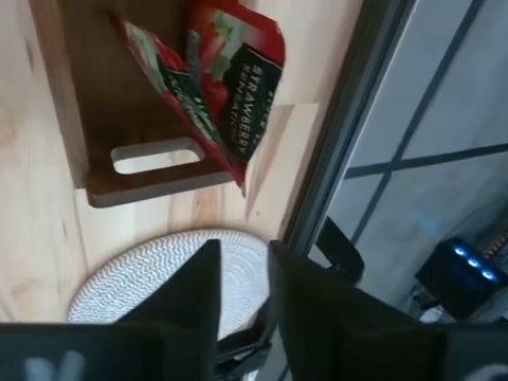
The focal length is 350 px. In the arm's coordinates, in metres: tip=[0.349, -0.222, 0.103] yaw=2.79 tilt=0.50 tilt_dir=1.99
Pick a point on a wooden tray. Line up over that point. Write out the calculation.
Wooden tray: at (115, 114)
Where the gripper would land: (158, 100)
Gap right in the image ≈ -0.024 m
Gap up in the image ≈ -0.004 m
Image right, in the arm's axes = (cos(yaw), sin(yaw)) = (cos(2.79), sin(2.79)) = (-0.939, 0.344)
Image up, in the arm's axes = (-sin(yaw), cos(yaw)) = (-0.344, -0.939)
Move = gap right × image right + gap up × image up = -0.024 × (-0.939, 0.344) + (-0.004) × (-0.344, -0.939) = (0.024, -0.004) m
Goal = tip + move = (0.349, -0.222) + (0.024, -0.004) = (0.373, -0.226) m
Distance to move = √(0.024² + (-0.004)²) = 0.024 m
Lined up before moving (within 0.02 m)? 0.024 ≥ 0.02, so no
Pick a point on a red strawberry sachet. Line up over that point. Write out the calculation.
Red strawberry sachet: at (216, 88)
Where the gripper would land: (158, 100)
Gap right in the image ≈ 0.014 m
Gap up in the image ≈ 0.026 m
Image right, in the arm's axes = (cos(yaw), sin(yaw)) = (cos(2.79), sin(2.79)) = (-0.939, 0.344)
Image up, in the arm's axes = (-sin(yaw), cos(yaw)) = (-0.344, -0.939)
Move = gap right × image right + gap up × image up = 0.014 × (-0.939, 0.344) + 0.026 × (-0.344, -0.939) = (-0.022, -0.020) m
Goal = tip + move = (0.349, -0.222) + (-0.022, -0.020) = (0.327, -0.242) m
Distance to move = √((-0.022)² + (-0.020)²) = 0.030 m
Lined up before moving (within 0.02 m)? 0.030 ≥ 0.02, so no
